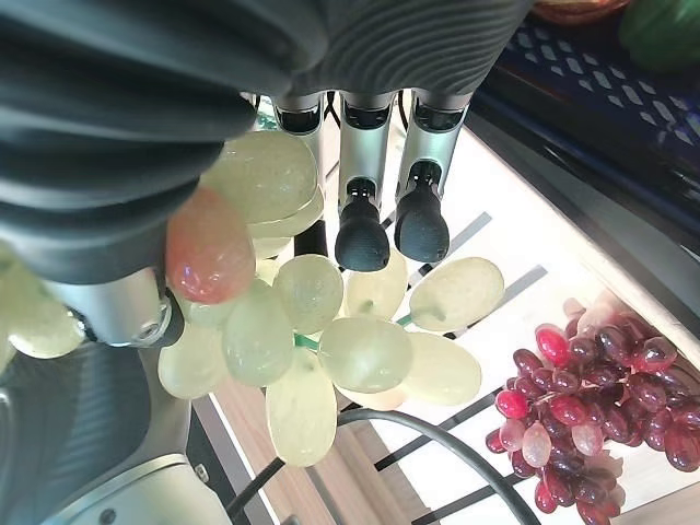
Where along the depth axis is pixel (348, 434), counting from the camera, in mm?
It's about 466 mm away.
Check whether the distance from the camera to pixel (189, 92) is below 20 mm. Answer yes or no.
no
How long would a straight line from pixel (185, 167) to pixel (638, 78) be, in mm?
That's roughly 429 mm.
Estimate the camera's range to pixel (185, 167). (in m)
It's about 0.057 m away.
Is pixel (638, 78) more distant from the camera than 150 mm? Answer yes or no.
yes
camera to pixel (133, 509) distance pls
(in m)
The camera is 0.136 m from pixel (133, 509).
